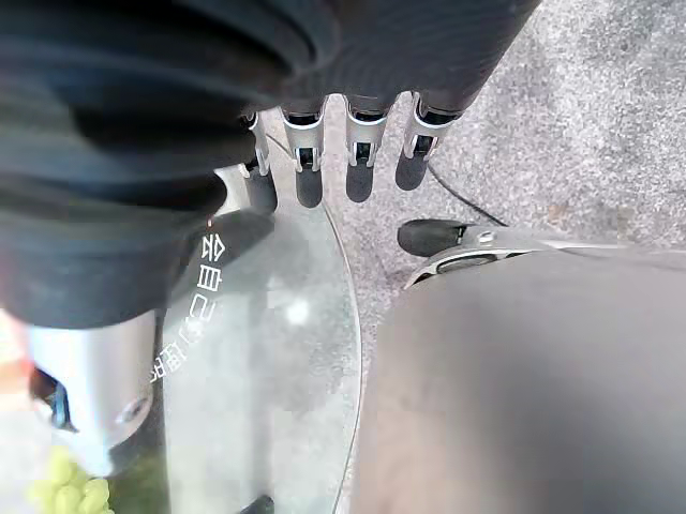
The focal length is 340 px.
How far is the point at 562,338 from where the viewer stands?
13.2cm

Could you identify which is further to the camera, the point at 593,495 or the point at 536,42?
the point at 536,42

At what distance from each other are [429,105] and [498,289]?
0.376 ft

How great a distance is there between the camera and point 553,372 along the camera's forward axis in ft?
0.397

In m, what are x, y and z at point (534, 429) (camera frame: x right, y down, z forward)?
(0.066, 0.049, 0.108)

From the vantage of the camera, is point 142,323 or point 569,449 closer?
point 142,323

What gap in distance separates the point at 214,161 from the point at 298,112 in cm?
6.5

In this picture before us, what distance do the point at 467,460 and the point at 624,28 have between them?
2.578ft

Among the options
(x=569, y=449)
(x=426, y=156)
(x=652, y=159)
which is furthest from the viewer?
(x=652, y=159)

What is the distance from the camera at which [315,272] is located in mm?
280

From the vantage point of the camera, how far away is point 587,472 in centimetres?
8.9

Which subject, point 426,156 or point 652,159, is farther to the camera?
point 652,159

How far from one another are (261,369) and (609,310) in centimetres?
23.3

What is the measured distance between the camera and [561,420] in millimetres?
106

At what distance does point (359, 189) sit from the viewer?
162 millimetres

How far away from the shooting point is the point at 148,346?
0.232 feet

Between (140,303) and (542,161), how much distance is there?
68.9 cm

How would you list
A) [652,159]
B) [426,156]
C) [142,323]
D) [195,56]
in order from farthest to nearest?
[652,159] > [426,156] > [142,323] > [195,56]

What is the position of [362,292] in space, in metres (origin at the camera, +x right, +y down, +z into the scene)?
(0.068, 0.036, 0.646)

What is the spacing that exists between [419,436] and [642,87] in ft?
2.421

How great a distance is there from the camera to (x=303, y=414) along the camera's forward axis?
0.283 metres

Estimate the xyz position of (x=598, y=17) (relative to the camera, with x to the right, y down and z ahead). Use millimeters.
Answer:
(456, -432, 561)

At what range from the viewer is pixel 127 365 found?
64 mm
